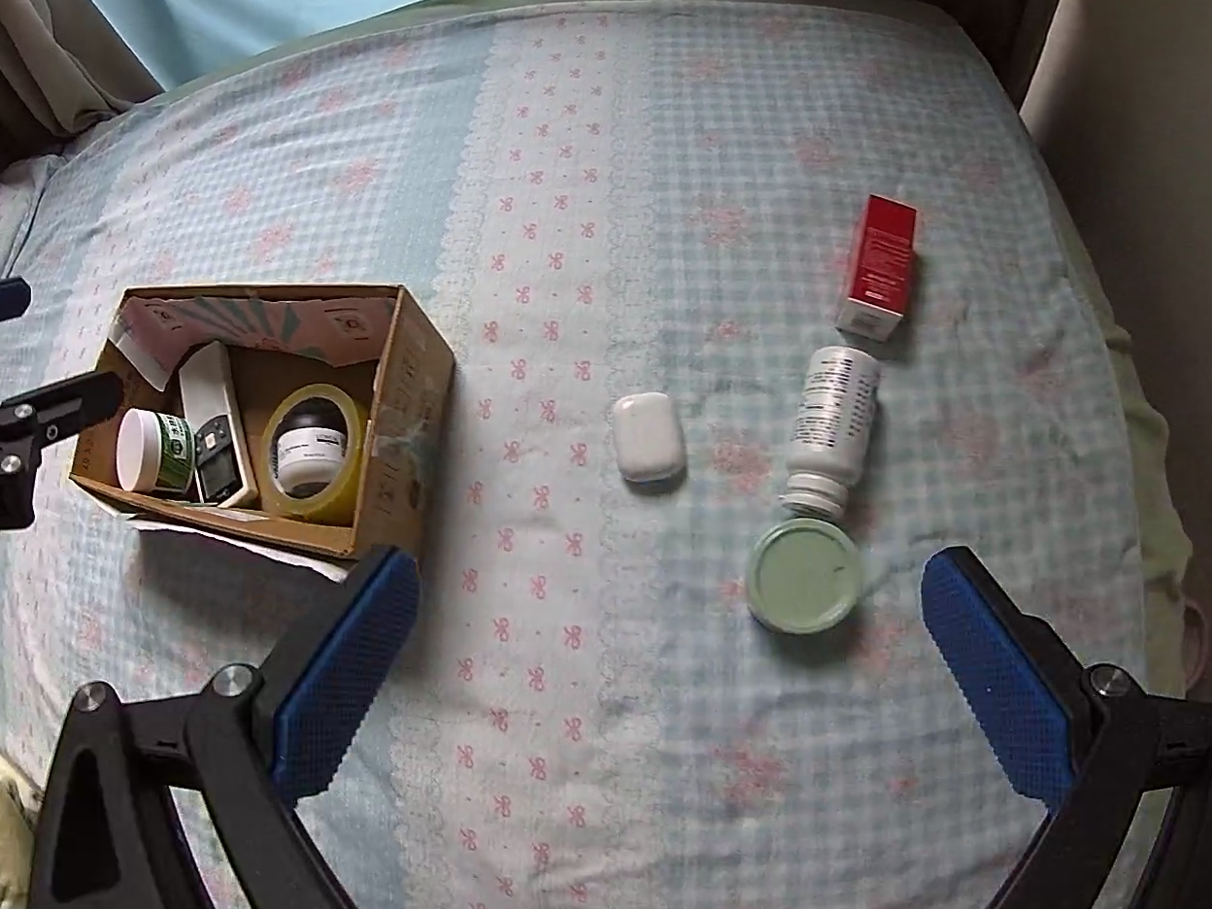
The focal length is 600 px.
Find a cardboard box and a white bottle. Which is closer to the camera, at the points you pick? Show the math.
Cardboard box: pixel (361, 338), depth ≈ 39.4 cm
White bottle: pixel (824, 456), depth ≈ 35.2 cm
Comparison: 35.2 < 39.4
Closer to the camera: white bottle
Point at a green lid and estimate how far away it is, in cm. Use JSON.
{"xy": [803, 575], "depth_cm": 33.2}
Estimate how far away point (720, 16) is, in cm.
58.4
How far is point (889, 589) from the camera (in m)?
0.356
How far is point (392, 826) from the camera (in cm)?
28.9
